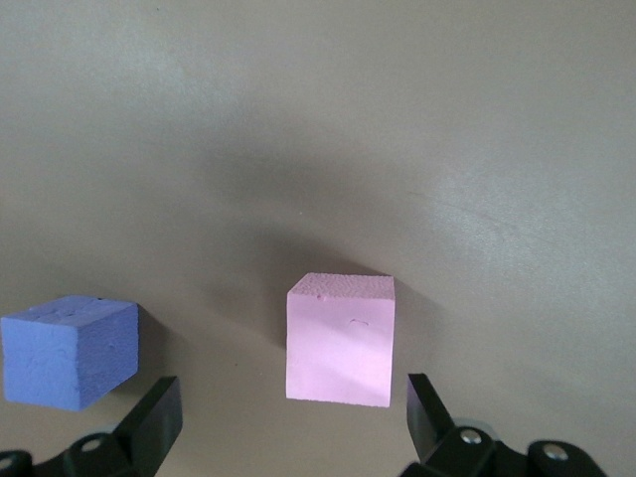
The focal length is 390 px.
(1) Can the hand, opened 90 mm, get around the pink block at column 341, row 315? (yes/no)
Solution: yes
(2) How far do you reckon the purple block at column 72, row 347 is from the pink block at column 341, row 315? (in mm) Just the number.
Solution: 174
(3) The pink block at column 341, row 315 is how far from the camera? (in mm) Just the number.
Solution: 214
